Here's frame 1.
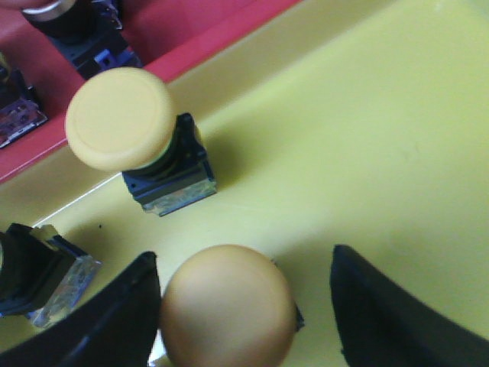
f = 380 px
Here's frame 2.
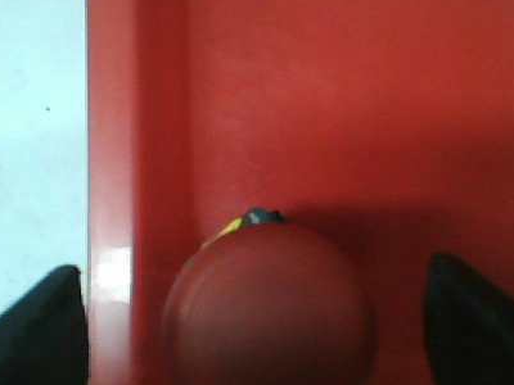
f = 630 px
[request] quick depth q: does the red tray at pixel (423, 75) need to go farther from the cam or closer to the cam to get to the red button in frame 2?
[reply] closer
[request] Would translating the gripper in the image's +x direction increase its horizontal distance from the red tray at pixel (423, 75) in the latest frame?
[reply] no
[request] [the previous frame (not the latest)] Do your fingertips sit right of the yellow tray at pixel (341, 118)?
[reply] no
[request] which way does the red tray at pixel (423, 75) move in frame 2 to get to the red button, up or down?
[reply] down
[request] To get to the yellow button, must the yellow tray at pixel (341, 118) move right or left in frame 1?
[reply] left
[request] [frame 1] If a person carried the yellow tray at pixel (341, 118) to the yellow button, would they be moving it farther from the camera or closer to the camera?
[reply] closer
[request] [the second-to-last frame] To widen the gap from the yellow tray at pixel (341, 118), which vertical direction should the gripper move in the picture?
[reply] down
